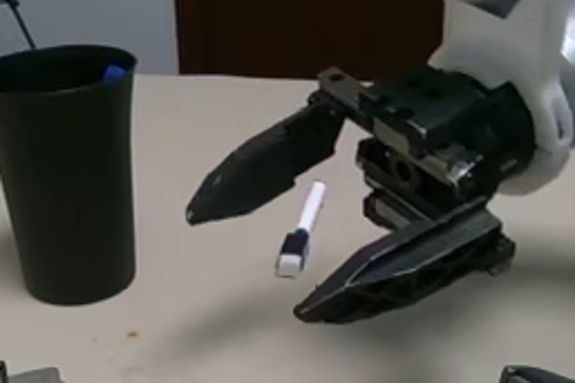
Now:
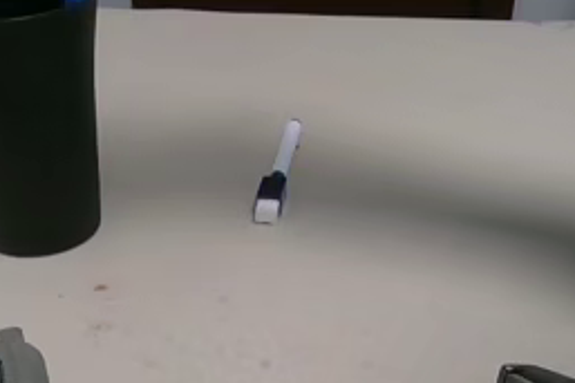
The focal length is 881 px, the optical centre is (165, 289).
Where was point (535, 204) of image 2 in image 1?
[545, 261]
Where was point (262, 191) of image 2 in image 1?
[286, 247]
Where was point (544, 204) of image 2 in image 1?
[553, 261]
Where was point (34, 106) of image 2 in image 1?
[75, 169]
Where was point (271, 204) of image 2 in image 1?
[294, 259]
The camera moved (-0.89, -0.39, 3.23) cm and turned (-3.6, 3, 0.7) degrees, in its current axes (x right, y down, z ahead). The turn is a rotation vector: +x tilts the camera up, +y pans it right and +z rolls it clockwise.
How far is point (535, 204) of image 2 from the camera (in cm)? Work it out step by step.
Same point in image 1: (545, 261)
Lens distortion: small
Without the rotation = (545, 261) rotated by (3.6, -3, -0.7) degrees = (492, 202)
Disparity in x = 492 - 535 = -43 px
Pixels from centre = 492 - 165 = 327 px
Depth = (focal length · move right - pixels from centre · move ahead) / disparity = (881 · (-0.89) - 327 · 3.23) / (-43) = (-784.09 - 1056.21) / (-43) = -1840.3 / (-43) = 42.8 cm
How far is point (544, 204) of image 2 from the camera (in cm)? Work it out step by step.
Same point in image 1: (553, 261)
Lens distortion: small
Without the rotation = (553, 261) rotated by (3.6, -3, -0.7) degrees = (500, 202)
Disparity in x = 500 - 544 = -44 px
Pixels from centre = 500 - 165 = 335 px
Depth = (focal length · move right - pixels from centre · move ahead) / disparity = (881 · (-0.89) - 335 · 3.23) / (-44) = (-784.09 - 1082.05) / (-44) = -1866.14 / (-44) = 42.4 cm
